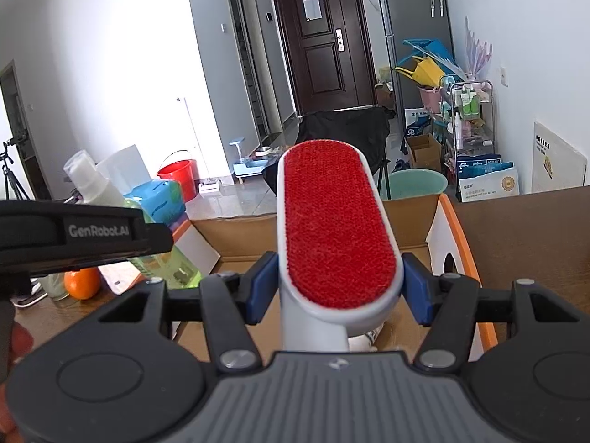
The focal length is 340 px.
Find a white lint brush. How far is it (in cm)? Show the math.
Pixel: (334, 229)
Edge pixels: (277, 248), (396, 243)
Size in the image = √((396 - 277)² + (248 - 243)²) = 119 px
Real size ≈ 4.7 cm
Distance = focal length · real size / size in the image = 340 · 4.7 / 119 = 13.4 cm
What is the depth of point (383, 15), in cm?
259.3
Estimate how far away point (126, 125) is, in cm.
268.5
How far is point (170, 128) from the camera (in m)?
2.653
